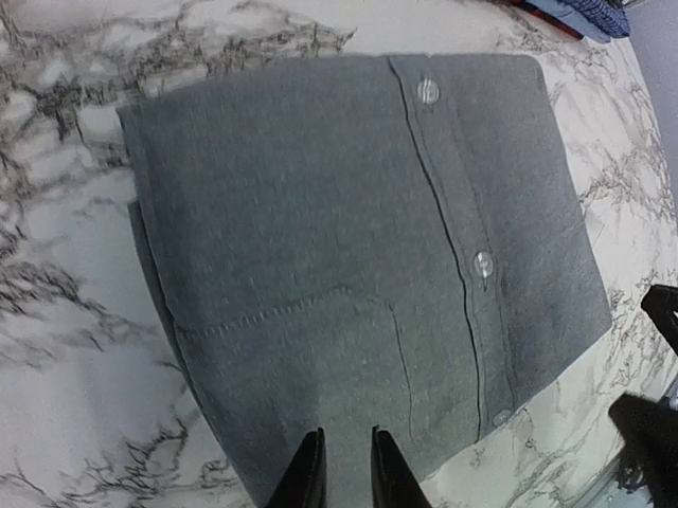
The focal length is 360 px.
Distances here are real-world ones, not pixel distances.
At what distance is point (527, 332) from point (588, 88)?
0.305 metres

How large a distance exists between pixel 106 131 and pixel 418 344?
16.9cm

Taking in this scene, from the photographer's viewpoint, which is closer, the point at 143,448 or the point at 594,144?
the point at 143,448

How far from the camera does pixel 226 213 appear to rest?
12.6 centimetres

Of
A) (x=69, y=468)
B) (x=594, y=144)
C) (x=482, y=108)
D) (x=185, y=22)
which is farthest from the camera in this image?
(x=594, y=144)

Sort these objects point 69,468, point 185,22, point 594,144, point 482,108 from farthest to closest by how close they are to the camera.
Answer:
point 594,144 → point 482,108 → point 185,22 → point 69,468

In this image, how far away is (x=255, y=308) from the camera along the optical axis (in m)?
0.127

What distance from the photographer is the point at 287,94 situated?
133mm

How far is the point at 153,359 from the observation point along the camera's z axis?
5.31 inches

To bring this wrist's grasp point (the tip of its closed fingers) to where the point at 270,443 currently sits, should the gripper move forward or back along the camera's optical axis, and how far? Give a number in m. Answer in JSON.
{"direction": "forward", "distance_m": 0.032}

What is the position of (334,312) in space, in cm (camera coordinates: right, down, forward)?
(-0.4, 2.0, 13.7)

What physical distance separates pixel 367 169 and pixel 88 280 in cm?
12.9

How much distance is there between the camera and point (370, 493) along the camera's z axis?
0.144m

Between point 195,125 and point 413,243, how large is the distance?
0.102m

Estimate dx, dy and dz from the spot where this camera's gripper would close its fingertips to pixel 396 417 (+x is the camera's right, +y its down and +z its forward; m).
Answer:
(0.022, 0.016, 0.054)

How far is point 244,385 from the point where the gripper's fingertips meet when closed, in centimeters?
4.9

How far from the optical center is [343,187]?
142 mm

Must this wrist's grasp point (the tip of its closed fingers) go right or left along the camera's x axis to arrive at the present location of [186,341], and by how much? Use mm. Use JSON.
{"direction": "left", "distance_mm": 59}

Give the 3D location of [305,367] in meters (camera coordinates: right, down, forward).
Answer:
(-0.015, 0.041, 0.132)

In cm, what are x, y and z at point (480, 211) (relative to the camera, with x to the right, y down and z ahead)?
(6.8, -2.5, 17.1)

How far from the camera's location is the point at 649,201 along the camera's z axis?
0.360 m

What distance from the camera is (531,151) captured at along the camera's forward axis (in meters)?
0.197

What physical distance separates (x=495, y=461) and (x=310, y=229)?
8.41 inches

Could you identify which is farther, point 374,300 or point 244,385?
point 374,300

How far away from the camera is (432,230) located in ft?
0.513

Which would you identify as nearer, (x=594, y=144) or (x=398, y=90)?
(x=398, y=90)

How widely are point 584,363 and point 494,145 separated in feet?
0.729
